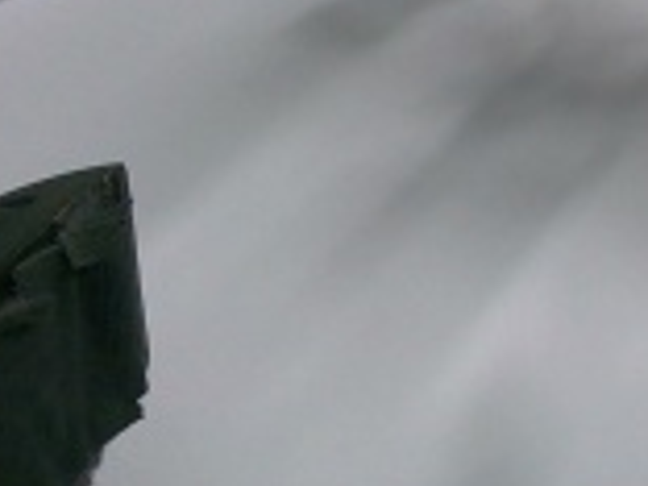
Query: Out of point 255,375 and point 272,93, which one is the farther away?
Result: point 272,93
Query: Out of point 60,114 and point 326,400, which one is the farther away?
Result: point 60,114
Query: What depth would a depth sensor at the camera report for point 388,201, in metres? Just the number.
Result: 0.243
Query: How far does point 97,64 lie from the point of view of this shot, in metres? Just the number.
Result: 0.255
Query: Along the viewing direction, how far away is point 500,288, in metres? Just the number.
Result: 0.231
